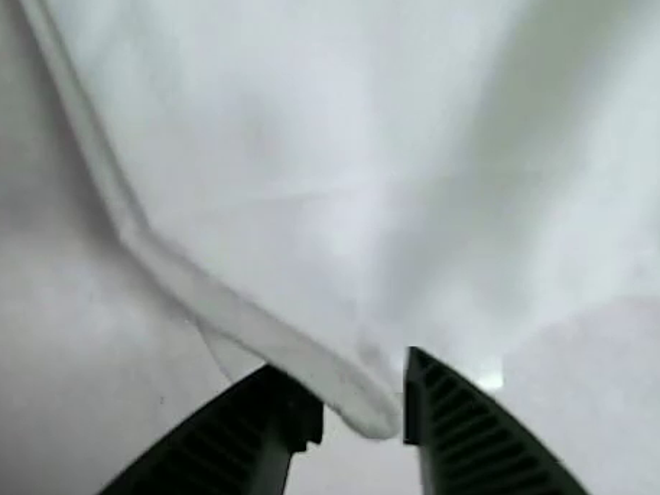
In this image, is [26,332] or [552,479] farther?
[26,332]

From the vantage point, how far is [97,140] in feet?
0.43

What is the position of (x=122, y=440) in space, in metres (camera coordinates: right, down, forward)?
(-0.055, 0.051, 0.173)

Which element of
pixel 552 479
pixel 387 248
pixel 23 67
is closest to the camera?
pixel 552 479

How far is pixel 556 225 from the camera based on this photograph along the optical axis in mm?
146

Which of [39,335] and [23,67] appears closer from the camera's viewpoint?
[23,67]

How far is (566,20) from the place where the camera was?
123 millimetres

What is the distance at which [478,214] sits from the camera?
145 mm

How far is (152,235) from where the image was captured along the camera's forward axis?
0.464ft

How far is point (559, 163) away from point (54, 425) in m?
0.14

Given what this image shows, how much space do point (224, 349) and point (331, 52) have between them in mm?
75

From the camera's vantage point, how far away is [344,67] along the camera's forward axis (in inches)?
4.96

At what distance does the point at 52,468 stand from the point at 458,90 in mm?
143

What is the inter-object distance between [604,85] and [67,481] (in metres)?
0.17

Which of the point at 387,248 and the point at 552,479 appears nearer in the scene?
the point at 552,479

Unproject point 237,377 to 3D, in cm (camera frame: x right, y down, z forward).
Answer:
(-2.3, 3.3, 16.4)

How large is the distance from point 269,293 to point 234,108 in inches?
1.64

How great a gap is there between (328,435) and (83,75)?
10.9cm

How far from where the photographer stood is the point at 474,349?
0.534 ft

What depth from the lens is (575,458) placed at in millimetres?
191

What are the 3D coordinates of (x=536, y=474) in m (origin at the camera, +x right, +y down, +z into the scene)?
(0.029, 0.031, 0.089)

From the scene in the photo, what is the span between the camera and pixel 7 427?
0.552 feet

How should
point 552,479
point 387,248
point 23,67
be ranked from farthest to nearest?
point 387,248
point 23,67
point 552,479
